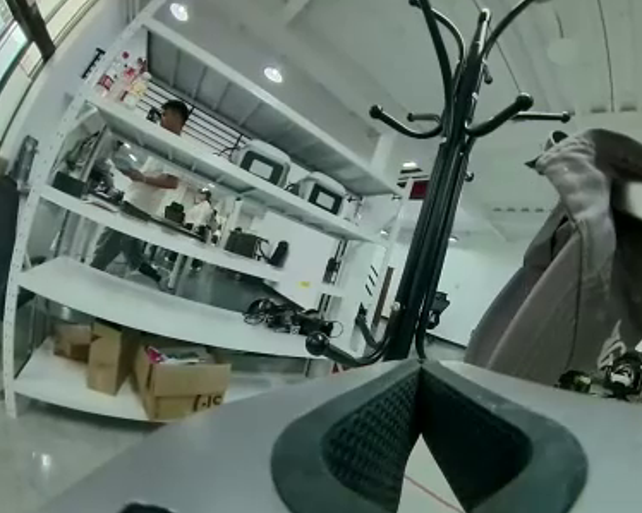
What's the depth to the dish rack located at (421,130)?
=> I'd need a view that shows the dish rack, and this one doesn't.
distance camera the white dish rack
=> This image doesn't seem to have a white dish rack in it.
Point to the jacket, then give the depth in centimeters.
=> (567,259), 9cm
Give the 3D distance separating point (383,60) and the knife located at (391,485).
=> There isn't a knife in this view.
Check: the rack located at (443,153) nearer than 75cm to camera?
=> Yep
